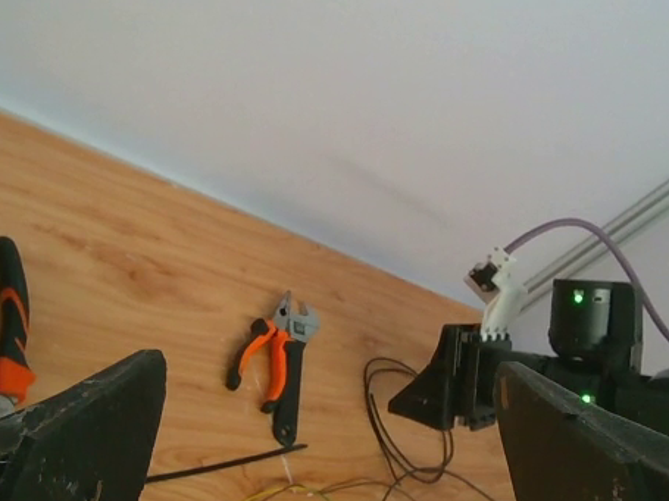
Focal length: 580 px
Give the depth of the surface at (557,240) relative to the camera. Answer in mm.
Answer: 982 mm
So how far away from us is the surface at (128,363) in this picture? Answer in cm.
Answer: 13.2 cm
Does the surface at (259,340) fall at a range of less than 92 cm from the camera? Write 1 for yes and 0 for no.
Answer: 1
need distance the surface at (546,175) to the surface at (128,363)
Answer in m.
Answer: 0.812 m
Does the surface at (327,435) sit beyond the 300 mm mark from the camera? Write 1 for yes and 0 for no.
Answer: 1
